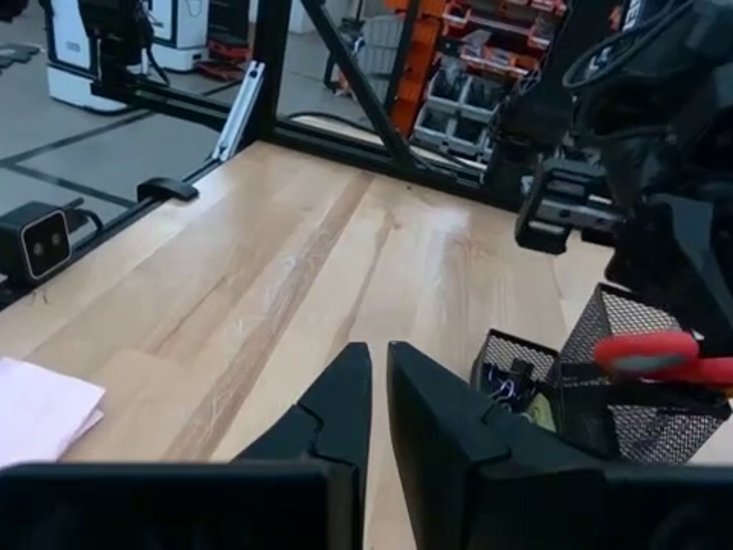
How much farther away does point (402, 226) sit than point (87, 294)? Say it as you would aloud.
Twenty-two centimetres
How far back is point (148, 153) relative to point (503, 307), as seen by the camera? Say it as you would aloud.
Two hundred five centimetres
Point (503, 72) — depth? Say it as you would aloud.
Two hundred seven centimetres
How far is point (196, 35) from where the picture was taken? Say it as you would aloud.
Three hundred forty-six centimetres
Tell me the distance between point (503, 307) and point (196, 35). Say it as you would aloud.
Three hundred seventy-one centimetres
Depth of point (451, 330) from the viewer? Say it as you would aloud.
Forty-three centimetres
